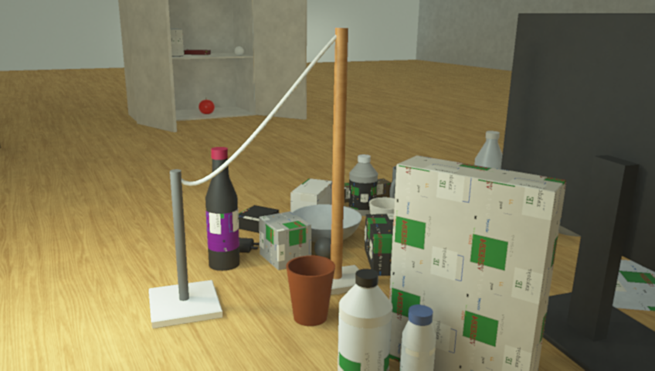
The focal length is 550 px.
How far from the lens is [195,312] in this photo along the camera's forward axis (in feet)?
2.840

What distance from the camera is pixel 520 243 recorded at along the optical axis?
0.634m

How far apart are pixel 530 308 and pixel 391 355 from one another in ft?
0.725

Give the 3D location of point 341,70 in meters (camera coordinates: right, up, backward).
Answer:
(0.023, 0.183, -0.875)

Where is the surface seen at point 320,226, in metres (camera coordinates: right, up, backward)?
(-0.015, -0.094, -1.246)

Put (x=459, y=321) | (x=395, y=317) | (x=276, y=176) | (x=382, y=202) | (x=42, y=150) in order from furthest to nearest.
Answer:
(x=42, y=150) > (x=276, y=176) > (x=382, y=202) > (x=395, y=317) > (x=459, y=321)

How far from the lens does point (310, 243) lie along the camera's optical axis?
1068mm

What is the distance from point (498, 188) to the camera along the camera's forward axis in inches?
24.92

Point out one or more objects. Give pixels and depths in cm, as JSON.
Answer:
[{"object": "cup", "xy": [310, 288], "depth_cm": 83.1}, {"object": "bottle", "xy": [362, 185], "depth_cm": 131.8}, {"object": "plug", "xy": [247, 245], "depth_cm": 111.3}]

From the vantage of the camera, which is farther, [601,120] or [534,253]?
[601,120]

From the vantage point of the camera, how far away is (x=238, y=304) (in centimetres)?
92.3

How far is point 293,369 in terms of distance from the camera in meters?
0.756

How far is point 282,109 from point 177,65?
1.882ft

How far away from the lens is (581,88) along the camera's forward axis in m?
0.831

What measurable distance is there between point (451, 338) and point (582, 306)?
25.1cm

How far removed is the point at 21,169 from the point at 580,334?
1.600 metres

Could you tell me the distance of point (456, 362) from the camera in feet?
2.363

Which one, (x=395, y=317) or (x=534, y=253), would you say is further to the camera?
(x=395, y=317)
